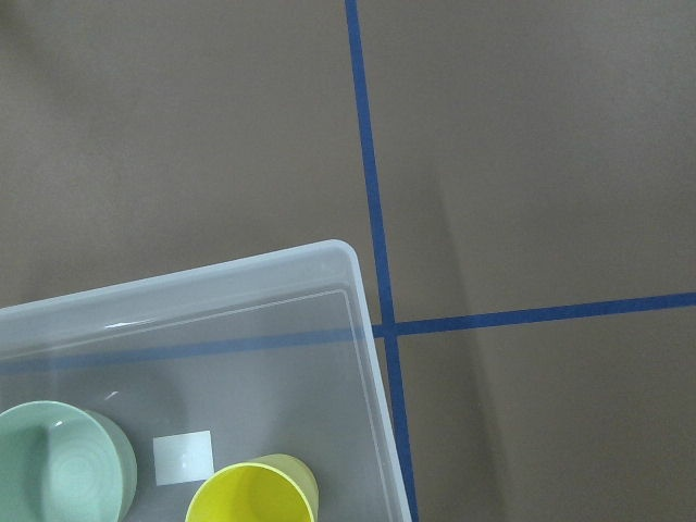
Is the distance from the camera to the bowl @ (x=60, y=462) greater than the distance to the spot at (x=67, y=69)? No.
